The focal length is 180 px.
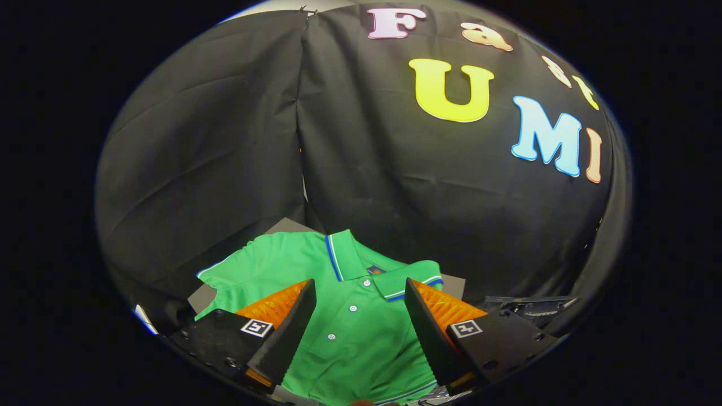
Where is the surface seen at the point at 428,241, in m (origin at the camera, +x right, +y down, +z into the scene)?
(0.298, 0.194, 0.823)

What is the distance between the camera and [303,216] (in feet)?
2.96

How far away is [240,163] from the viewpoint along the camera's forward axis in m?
0.55

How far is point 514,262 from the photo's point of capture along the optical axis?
25.60 inches

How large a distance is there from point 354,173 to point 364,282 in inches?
24.47

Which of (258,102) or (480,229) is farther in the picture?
(480,229)

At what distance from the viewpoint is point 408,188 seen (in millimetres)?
733

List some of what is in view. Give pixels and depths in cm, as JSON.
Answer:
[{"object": "green polo shirt", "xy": [350, 332], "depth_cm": 15.6}]

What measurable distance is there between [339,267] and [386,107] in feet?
2.08

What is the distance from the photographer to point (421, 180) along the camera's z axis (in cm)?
69.6

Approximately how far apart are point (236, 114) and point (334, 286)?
27.80 inches

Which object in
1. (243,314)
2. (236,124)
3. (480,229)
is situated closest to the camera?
(243,314)

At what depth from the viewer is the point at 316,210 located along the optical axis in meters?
0.93

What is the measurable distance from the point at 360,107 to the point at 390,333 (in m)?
0.75

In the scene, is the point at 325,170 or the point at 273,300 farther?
the point at 325,170

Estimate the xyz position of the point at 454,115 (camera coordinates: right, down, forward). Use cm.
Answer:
(32.2, -37.8, 52.7)

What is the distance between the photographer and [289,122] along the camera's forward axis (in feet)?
2.12

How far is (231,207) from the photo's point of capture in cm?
57.1
